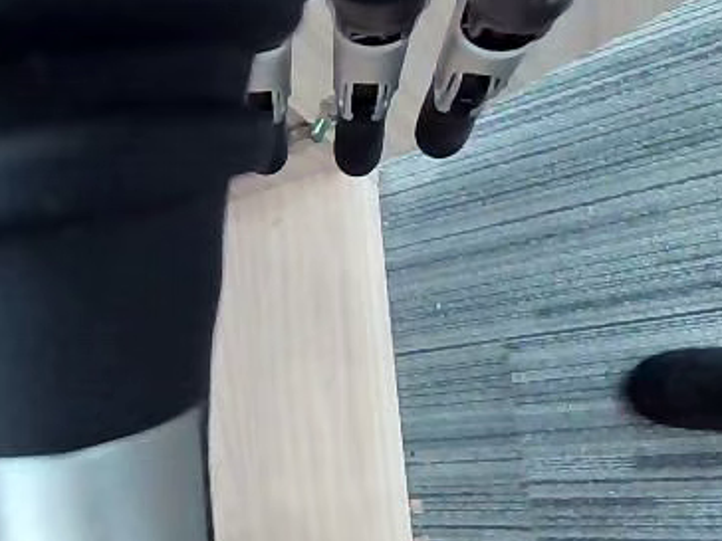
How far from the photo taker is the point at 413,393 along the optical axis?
65.1cm

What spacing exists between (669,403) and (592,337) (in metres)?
0.085

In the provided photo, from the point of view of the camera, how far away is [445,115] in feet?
0.561

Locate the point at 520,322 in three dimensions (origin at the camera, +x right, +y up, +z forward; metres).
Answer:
(0.154, -0.052, 0.627)

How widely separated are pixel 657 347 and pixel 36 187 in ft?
2.009

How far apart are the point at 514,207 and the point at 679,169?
14.0cm

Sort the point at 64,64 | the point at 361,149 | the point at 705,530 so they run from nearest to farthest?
the point at 64,64 < the point at 361,149 < the point at 705,530

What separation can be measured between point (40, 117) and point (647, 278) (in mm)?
619

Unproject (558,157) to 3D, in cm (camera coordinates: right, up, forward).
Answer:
(19.1, 11.1, 64.6)

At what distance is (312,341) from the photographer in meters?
0.546

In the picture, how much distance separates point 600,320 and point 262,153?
589mm

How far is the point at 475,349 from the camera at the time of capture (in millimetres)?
638

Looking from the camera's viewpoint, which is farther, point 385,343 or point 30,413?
point 385,343

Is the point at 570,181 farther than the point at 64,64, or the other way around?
the point at 570,181

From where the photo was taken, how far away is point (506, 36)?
0.138 meters

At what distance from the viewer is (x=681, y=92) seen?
2.008 ft

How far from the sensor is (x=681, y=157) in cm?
60.4

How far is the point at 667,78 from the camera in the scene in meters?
0.619

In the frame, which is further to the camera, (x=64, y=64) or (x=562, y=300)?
(x=562, y=300)

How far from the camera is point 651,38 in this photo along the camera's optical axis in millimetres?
629

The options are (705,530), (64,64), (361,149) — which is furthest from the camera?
(705,530)

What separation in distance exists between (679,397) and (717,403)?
0.089ft

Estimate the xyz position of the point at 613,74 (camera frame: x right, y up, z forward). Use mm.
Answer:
(237, 187, 639)
